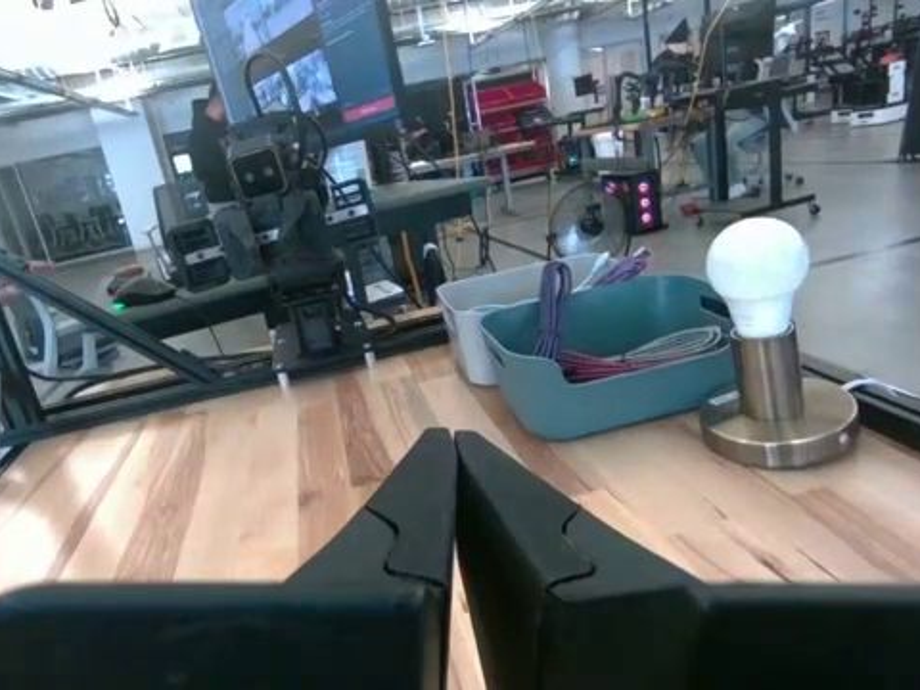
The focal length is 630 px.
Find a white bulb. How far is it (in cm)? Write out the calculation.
Position in the image: (758, 252)
Opposite edges: (738, 222), (789, 325)
Size in pixels = √((789 - 738)² + (325 - 222)²) = 115 px
True size ≈ 7.4 cm
Distance = focal length × true size / size in pixels = 630 × 7.4 / 115 = 40.5 cm
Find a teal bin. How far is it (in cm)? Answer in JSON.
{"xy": [620, 315], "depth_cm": 59.3}
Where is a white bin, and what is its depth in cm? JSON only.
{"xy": [472, 296], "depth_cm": 71.5}
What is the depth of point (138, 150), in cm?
439.6
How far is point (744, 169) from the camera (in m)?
4.37
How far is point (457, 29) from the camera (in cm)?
478.7
